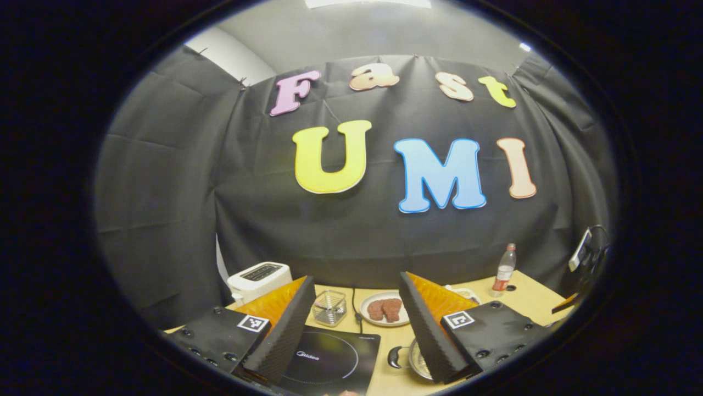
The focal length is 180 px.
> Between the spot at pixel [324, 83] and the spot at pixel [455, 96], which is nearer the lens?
The spot at pixel [455, 96]
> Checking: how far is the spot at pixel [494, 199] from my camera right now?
56.7 centimeters
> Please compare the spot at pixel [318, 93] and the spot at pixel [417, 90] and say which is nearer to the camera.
The spot at pixel [417, 90]
